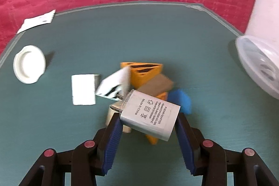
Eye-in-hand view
Operator: Looking at the picture, what's the actual width of the white power adapter at [150, 115]? Reply in plain English.
Robot: The white power adapter at [150, 115] is roughly 4.2 cm across.
Operator: Can you see whether the orange triangular block at [143, 71] or the white paper slip at [36, 21] is farther from the camera? Reply in plain English.
Robot: Of the orange triangular block at [143, 71] and the white paper slip at [36, 21], the more remote from the camera is the white paper slip.
